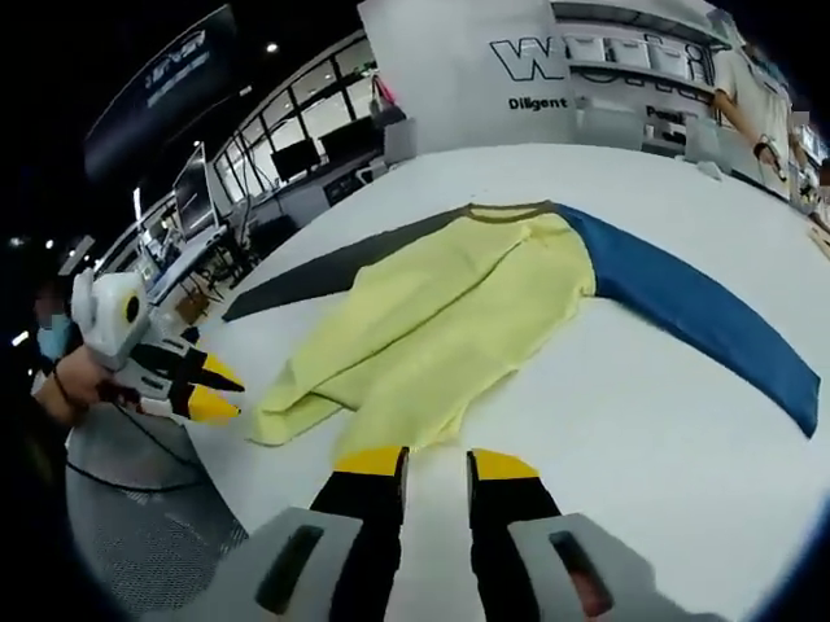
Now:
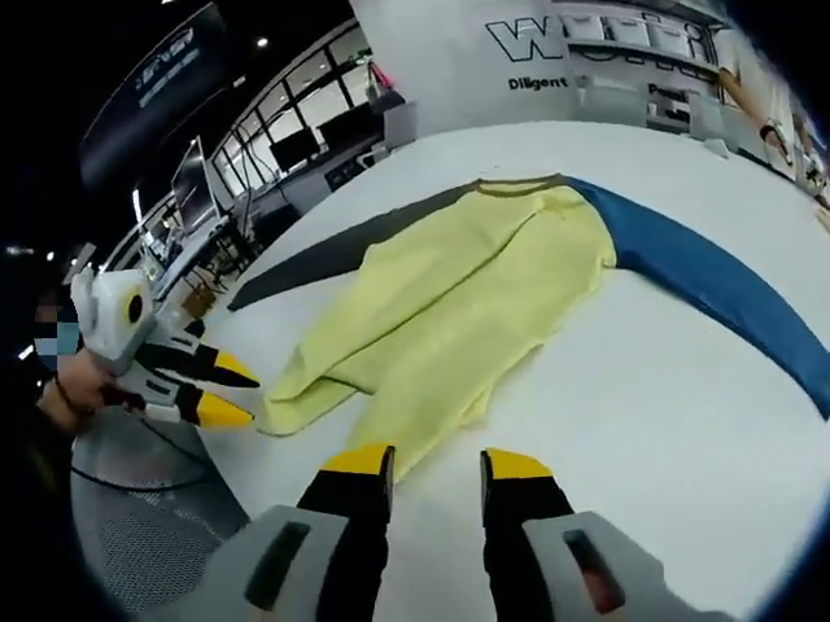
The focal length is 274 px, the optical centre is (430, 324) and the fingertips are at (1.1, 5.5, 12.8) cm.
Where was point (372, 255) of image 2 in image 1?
[363, 277]
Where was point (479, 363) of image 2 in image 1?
[455, 385]
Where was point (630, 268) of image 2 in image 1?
[609, 297]
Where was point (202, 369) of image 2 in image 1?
[192, 371]
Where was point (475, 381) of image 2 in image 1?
[451, 402]
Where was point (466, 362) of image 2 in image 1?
[443, 383]
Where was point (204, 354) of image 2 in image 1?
[194, 357]
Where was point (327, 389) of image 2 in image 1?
[315, 404]
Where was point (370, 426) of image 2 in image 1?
[352, 441]
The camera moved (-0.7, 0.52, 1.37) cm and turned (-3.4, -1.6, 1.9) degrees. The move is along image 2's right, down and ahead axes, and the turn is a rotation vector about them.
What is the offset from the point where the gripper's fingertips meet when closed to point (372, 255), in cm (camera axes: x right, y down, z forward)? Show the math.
In image 1: (363, 277)
Lens distortion: small
With the camera's turn undone = (363, 277) rotated by (3.4, 1.6, -1.9) degrees = (369, 263)
Shift in y = 263 - 255 = 8 px, too small to triangulate
Estimated depth ~ 29.9 cm
Right of the camera ~ -6.6 cm
Down from the camera ~ -7.8 cm
Offset = (right, down, depth) - fingertips = (-6.6, -7.8, 29.9) - (1.1, 5.5, 12.8) = (-7.7, -13.3, 17.1) cm
Would closing now pinch that exact spot? no
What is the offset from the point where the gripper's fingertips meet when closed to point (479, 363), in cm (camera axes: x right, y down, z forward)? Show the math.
In image 1: (455, 385)
Lens distortion: small
With the camera's turn undone = (455, 385) rotated by (3.4, 1.6, -1.9) degrees = (464, 367)
Shift in x = 464 - 479 = -15 px
Pixels from centre = 464 - 430 = 34 px
Depth = (focal length * move right - pixels from centre * move ahead) / shift = (274 * (-0.7) - 34 * 1.37) / (-15) = (-191.8 - 46.58) / (-15) = -238.38 / (-15) = 15.9 cm
Right of the camera = (x - centre x) * depth / focal length = (479 - 430) * 15.9 / 274 = 2.8 cm
Down from the camera = (y - centre y) * depth / focal length = (363 - 324) * 15.9 / 274 = 2.3 cm
Offset = (right, down, depth) - fingertips = (2.8, 2.3, 15.9) - (1.1, 5.5, 12.8) = (1.7, -3.2, 3.1) cm
Would closing now pinch that exact spot? no
